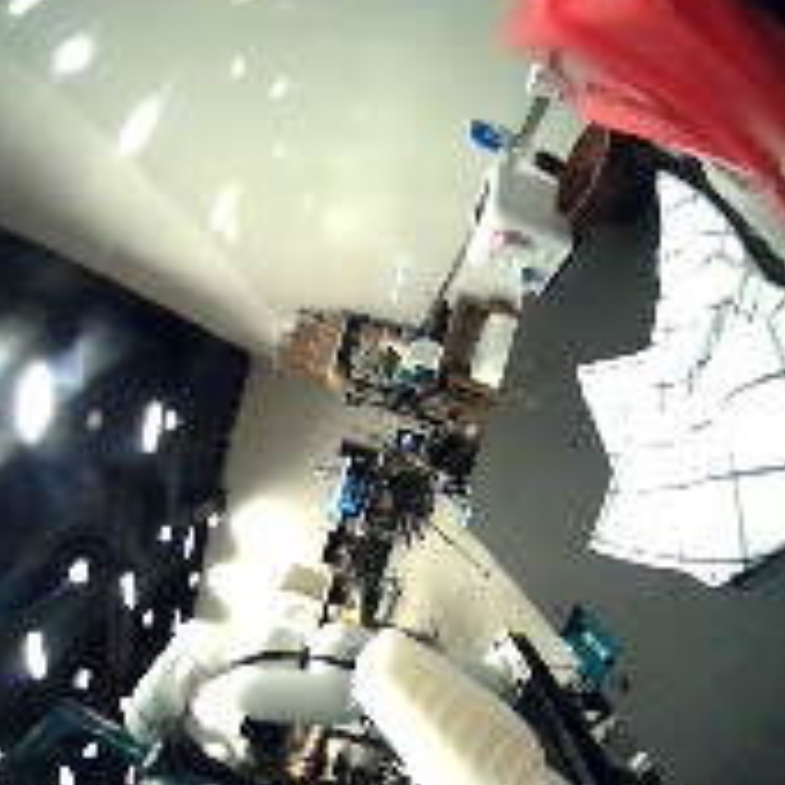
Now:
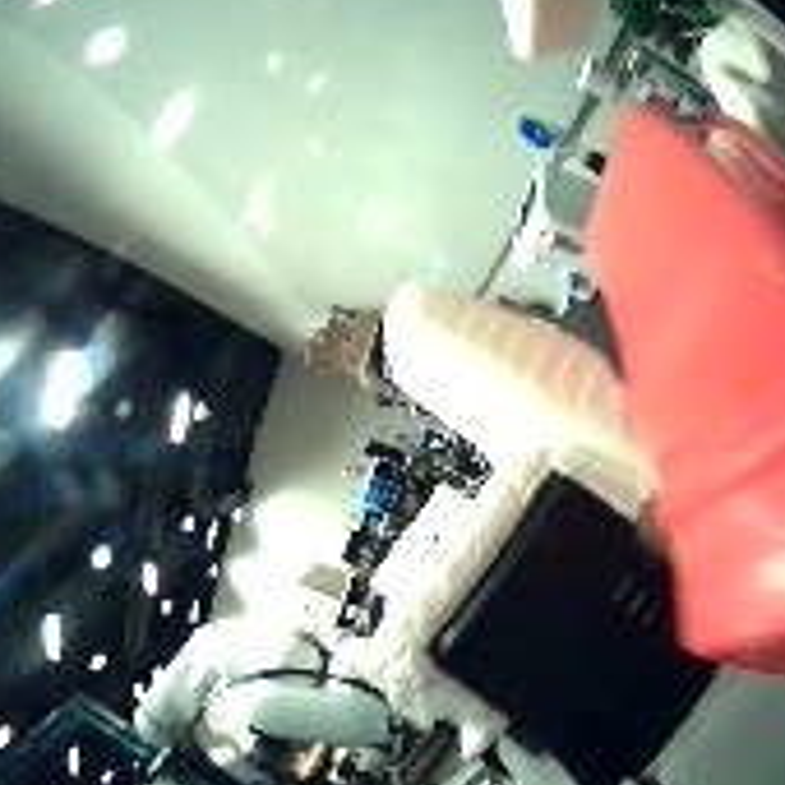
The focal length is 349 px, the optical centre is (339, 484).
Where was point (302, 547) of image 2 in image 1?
[278, 552]
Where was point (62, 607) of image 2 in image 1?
[46, 621]
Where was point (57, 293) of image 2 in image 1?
[25, 304]
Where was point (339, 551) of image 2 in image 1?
[317, 553]
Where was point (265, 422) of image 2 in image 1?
[237, 427]
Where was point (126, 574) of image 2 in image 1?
[107, 586]
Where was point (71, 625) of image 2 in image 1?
[54, 642]
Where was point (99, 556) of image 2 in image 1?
[76, 571]
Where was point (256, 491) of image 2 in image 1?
[231, 497]
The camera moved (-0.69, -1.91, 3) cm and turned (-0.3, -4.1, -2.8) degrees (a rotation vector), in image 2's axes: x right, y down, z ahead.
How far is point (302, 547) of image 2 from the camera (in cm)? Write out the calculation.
Match in image 1: (278, 552)
Lens distortion: small
With the camera's turn undone = (278, 552) rotated by (0.3, 4.1, 2.8) degrees = (300, 547)
Shift in x = 300 − 302 = -2 px, too small to triangulate
Depth by eye ≈ 671.4 cm
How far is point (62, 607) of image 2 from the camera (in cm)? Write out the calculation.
Match in image 1: (46, 621)
Lens distortion: too large to triangulate
Depth by eye ≈ 342.5 cm
